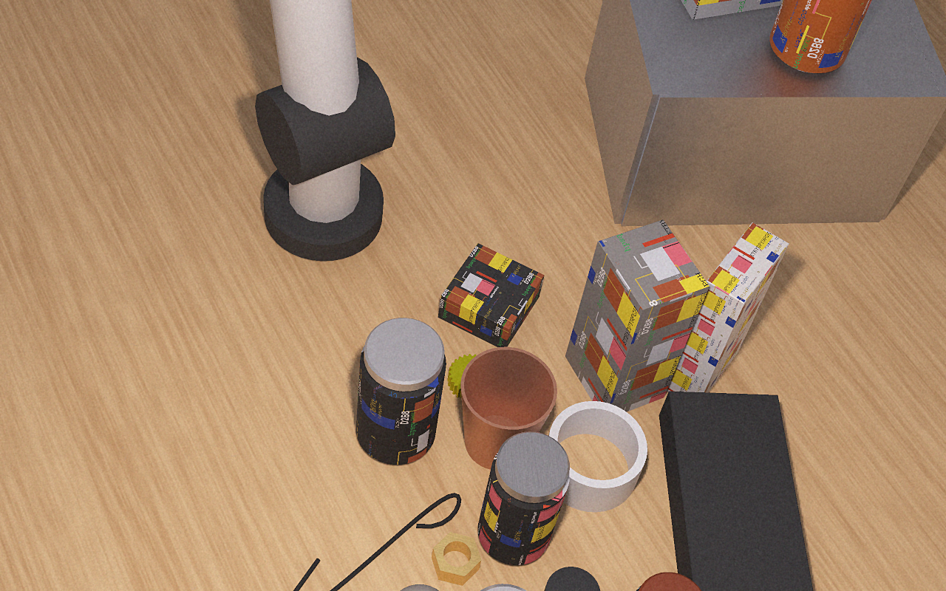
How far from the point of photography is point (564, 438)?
4.270 ft

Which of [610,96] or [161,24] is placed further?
[161,24]

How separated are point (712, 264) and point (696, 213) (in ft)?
0.192

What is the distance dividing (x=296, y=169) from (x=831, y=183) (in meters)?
0.576

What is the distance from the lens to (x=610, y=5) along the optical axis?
1465 millimetres

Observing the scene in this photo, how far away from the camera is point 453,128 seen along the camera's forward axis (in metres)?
1.530

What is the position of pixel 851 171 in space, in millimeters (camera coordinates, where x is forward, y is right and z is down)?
(1432, 401, -132)

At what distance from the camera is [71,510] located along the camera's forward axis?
3.970 ft

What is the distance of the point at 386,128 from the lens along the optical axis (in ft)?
4.276

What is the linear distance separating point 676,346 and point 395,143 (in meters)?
0.430

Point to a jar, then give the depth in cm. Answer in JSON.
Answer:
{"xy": [400, 390], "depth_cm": 116.3}

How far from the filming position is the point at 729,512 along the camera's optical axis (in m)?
1.224

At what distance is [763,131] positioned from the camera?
4.478 feet

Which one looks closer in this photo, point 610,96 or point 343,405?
point 343,405

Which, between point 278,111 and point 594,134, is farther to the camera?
point 594,134

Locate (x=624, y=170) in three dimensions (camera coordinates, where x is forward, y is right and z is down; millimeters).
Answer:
(1422, 160, -132)

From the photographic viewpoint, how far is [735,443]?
1.267 metres

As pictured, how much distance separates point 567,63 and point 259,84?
1.200 ft
